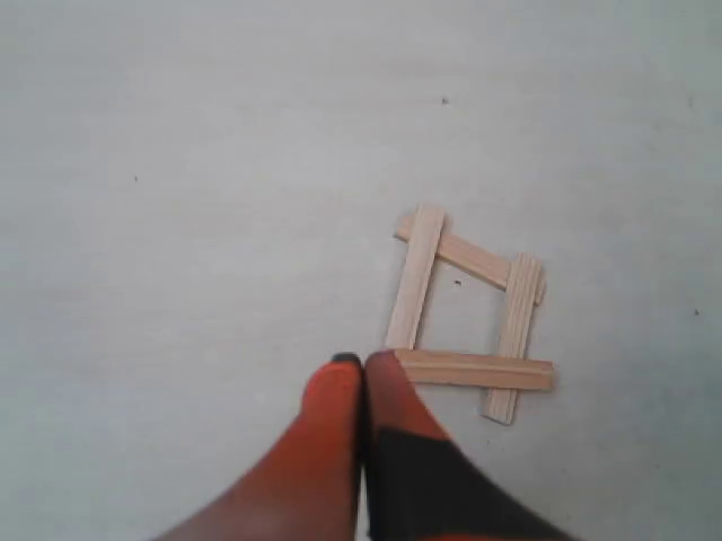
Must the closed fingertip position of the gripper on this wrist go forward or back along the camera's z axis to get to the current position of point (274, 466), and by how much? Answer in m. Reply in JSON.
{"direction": "back", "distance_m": 0.045}

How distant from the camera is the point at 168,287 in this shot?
0.308 meters

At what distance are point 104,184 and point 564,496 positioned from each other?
1.085 feet

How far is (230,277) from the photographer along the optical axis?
0.321m

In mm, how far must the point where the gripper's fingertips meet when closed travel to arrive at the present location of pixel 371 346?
218

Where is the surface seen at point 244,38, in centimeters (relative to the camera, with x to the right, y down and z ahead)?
(-7.6, -13.8, 37.3)

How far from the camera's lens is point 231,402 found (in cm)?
29.9

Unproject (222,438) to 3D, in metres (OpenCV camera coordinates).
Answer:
(-0.071, 0.101, 0.291)

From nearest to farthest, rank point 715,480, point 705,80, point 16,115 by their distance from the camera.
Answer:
point 16,115, point 715,480, point 705,80

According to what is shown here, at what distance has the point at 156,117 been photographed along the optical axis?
1.099 feet

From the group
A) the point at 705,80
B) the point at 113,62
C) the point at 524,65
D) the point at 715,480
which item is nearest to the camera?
the point at 113,62

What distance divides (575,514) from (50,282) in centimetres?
33.2

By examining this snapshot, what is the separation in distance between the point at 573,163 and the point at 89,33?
1.160ft

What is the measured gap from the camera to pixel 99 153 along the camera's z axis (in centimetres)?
31.7

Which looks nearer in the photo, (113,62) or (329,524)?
(329,524)

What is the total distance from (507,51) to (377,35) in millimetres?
116

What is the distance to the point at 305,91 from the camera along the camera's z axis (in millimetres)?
377

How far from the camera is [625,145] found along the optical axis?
0.470 metres

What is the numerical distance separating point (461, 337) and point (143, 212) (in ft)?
0.684

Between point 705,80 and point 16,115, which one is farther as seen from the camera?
point 705,80

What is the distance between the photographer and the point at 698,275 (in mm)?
447

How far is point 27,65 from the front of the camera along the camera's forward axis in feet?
1.041

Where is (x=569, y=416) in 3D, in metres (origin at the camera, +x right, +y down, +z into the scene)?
(0.137, 0.112, 0.365)

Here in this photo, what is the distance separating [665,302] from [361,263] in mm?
244

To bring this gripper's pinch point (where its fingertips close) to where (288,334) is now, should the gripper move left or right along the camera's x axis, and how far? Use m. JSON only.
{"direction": "left", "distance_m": 0.042}

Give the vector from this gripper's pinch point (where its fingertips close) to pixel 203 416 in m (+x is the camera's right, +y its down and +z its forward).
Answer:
(-0.083, 0.057, 0.172)
